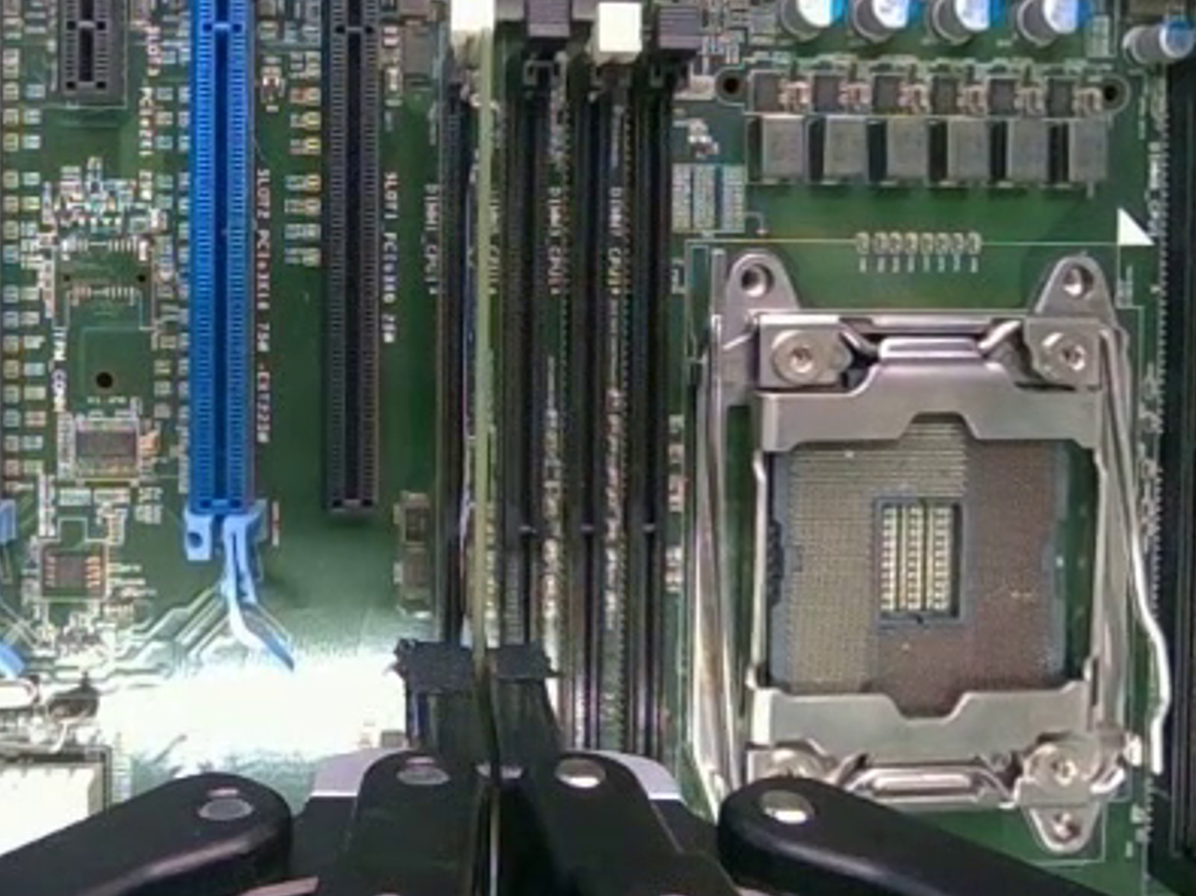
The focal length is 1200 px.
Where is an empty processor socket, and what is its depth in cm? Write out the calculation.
Location: (915, 549)
Edge pixels: (695, 544), (1143, 557)
Apparent size = √((1143 - 695)² + (557 - 544)²) = 448 px
Actual size ≈ 7.8 cm
Distance from the camera = focal length × actual size / apparent size = 1200 × 7.8 / 448 = 20.9 cm
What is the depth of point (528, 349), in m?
0.197
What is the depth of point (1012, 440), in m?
0.201
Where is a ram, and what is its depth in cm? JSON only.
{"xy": [482, 328], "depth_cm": 18.8}
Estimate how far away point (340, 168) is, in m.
0.193
